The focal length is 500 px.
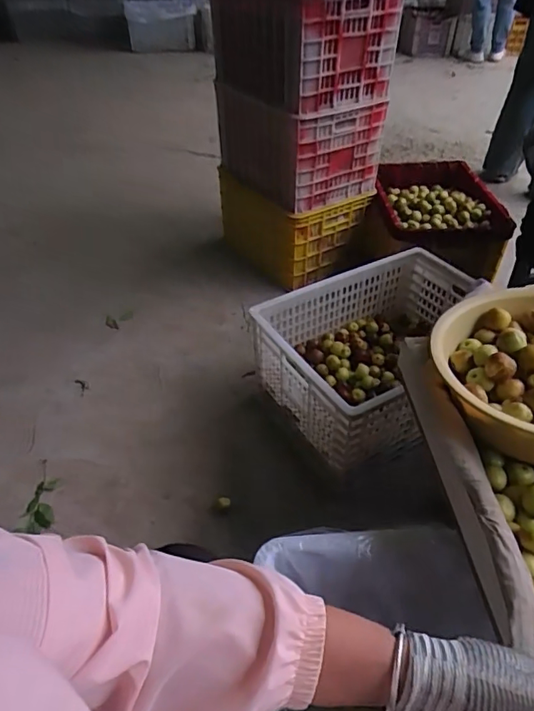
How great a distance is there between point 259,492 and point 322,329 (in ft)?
1.532

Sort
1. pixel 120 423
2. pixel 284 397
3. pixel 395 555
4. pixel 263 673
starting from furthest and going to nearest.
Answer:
pixel 120 423 > pixel 284 397 > pixel 395 555 > pixel 263 673

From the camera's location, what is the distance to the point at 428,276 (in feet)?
4.412

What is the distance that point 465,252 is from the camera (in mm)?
1536

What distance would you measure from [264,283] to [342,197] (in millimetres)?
393

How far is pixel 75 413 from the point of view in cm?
134.1

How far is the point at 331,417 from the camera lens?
1.001 meters

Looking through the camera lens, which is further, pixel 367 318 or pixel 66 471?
pixel 367 318

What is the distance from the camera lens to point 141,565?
372 mm

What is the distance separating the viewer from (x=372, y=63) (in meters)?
1.392

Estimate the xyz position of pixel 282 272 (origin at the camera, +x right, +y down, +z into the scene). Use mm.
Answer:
(54, -282, 1709)

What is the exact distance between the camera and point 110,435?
1.276m

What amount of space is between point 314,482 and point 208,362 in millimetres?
543

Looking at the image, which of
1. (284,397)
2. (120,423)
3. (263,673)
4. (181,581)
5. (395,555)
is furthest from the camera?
(120,423)

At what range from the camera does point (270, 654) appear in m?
0.346

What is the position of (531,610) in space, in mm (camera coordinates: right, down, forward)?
(253, 244, 482)

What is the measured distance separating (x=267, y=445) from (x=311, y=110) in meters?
0.909

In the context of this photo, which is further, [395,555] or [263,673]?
[395,555]

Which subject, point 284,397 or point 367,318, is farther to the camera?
point 367,318

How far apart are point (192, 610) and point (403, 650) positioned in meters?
0.155

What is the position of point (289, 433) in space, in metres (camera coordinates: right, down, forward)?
(0.054, 0.186, 1.192)

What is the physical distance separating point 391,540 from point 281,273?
1.172 metres

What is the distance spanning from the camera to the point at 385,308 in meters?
1.403
